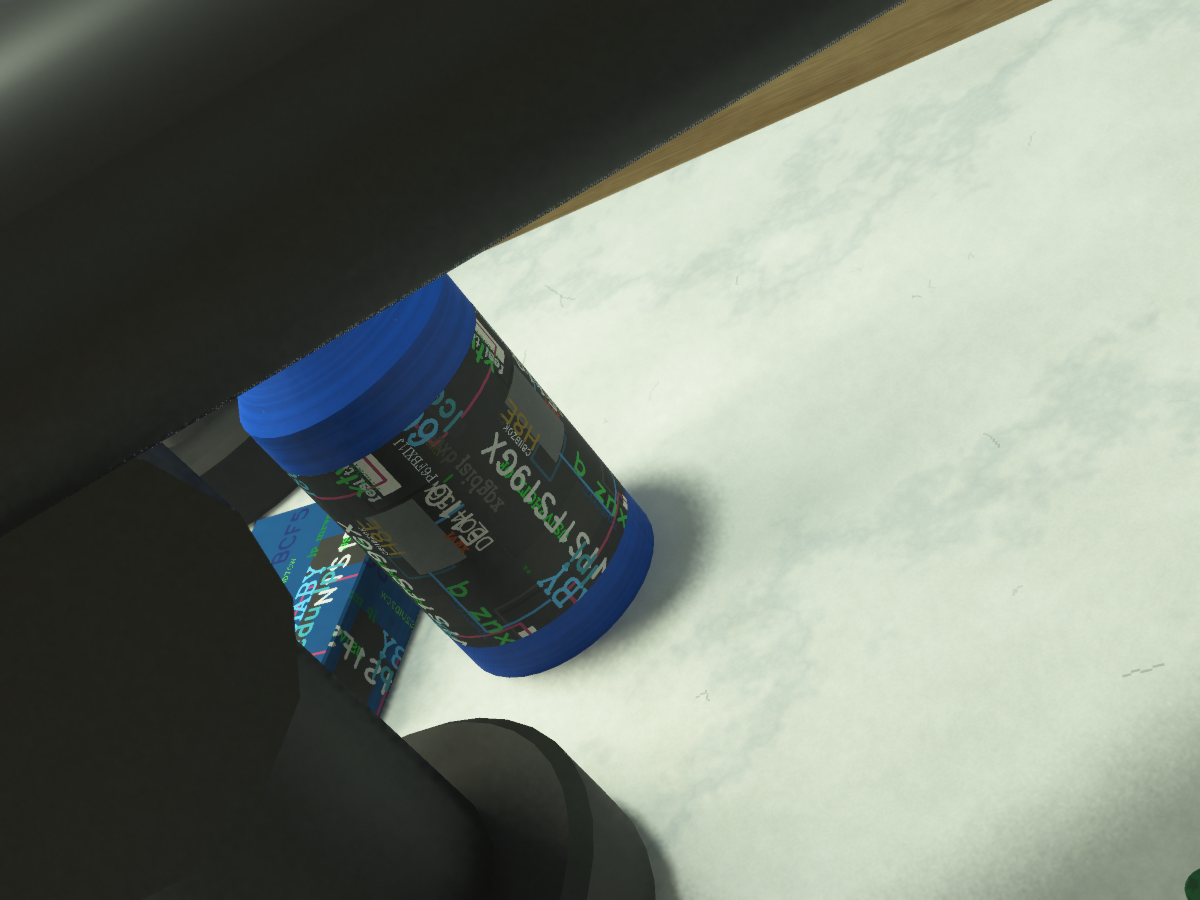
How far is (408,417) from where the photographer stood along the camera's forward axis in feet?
1.371

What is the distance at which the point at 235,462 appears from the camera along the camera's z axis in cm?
61.8

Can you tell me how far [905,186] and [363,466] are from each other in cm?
22.0

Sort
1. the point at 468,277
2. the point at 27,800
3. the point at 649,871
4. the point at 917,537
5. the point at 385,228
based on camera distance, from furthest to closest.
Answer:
the point at 468,277
the point at 917,537
the point at 649,871
the point at 27,800
the point at 385,228

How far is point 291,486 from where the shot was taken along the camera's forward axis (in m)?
0.631

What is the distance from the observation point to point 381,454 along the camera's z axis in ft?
1.379

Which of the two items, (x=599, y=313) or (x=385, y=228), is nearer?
(x=385, y=228)

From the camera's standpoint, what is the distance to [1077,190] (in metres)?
0.485

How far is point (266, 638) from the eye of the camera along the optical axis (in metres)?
0.298

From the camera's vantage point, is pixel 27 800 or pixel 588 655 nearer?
pixel 27 800

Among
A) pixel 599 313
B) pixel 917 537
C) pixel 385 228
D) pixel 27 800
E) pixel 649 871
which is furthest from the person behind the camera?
pixel 599 313

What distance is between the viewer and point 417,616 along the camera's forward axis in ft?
1.728

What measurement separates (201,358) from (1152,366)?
0.883 feet

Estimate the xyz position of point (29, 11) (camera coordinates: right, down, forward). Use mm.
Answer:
(-79, -61, 226)

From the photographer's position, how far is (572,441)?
1.512 feet

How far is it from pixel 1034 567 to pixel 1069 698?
42mm

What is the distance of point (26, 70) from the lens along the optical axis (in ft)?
0.723

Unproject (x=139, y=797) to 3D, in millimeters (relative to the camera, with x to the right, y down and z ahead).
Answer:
(-83, 63, 293)

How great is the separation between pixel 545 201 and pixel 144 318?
0.061 m

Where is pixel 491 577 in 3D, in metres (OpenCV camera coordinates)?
(-0.030, 0.035, 0.447)

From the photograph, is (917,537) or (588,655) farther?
(588,655)

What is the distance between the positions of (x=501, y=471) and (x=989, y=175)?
0.193 m
